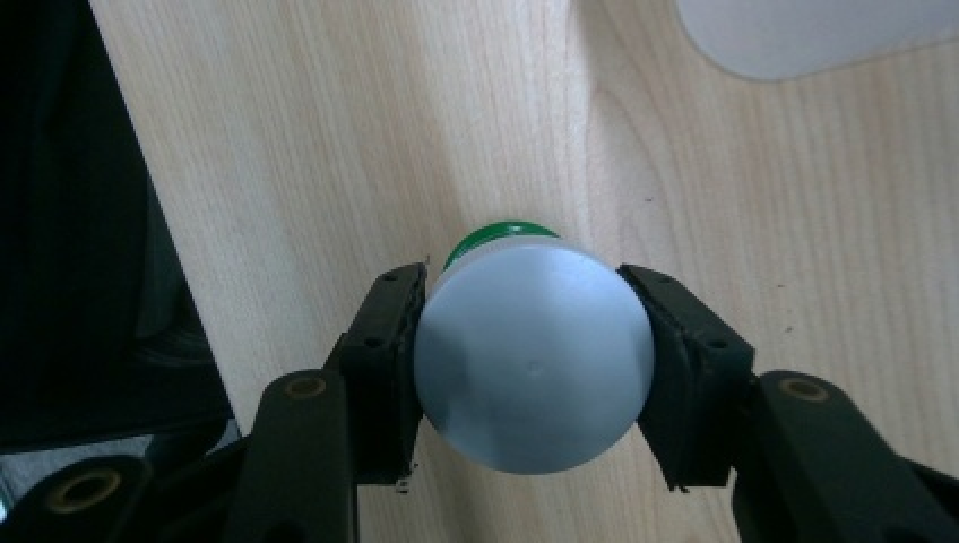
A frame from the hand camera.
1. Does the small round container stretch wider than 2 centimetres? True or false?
True.
